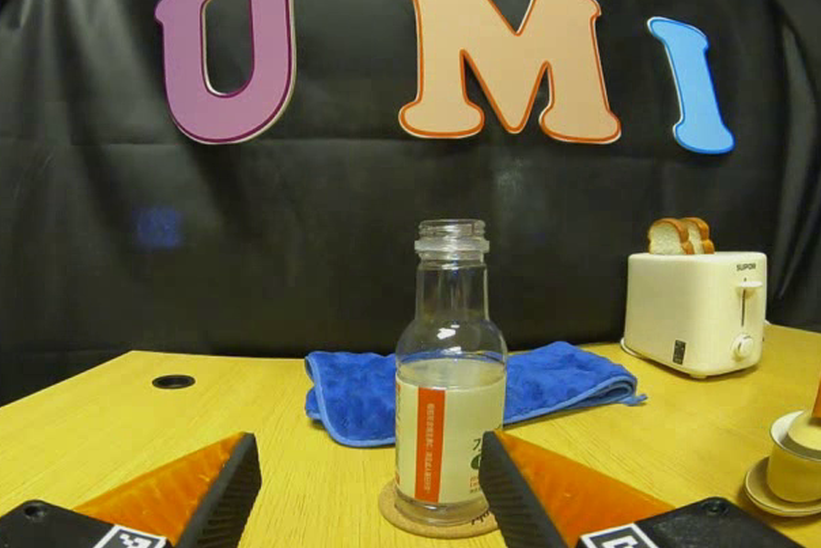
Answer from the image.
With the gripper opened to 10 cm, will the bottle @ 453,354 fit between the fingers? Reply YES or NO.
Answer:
YES
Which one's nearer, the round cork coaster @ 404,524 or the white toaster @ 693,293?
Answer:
The round cork coaster @ 404,524 and the white toaster @ 693,293 differ in depth, and the closer of them is the round cork coaster.
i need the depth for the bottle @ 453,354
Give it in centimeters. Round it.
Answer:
Seen from the camera, the bottle @ 453,354 lies at a depth of 19 cm.
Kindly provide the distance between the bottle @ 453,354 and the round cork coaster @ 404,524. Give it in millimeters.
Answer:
The actual distance between the bottle @ 453,354 and the round cork coaster @ 404,524 is close to 120 mm.
